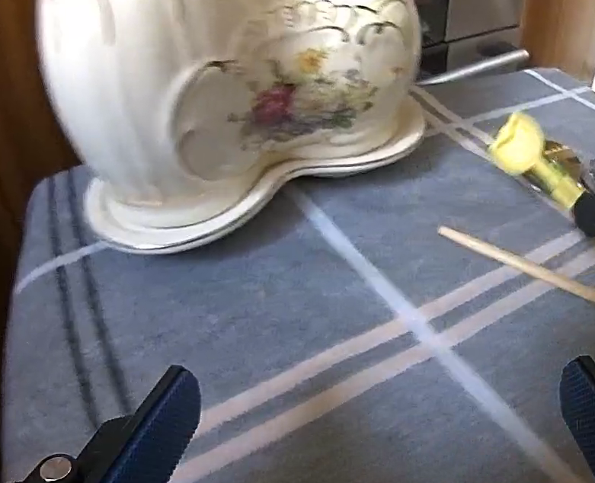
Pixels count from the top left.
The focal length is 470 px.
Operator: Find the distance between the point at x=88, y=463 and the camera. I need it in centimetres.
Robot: About 7.6 centimetres
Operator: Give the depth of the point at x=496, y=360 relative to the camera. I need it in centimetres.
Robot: About 16.1 centimetres
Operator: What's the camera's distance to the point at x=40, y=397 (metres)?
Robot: About 0.165 metres
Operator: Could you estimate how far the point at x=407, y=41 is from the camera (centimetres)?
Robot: About 19.1 centimetres
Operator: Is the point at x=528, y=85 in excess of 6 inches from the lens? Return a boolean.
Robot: True
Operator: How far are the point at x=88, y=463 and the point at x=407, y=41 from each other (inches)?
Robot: About 7.7 inches
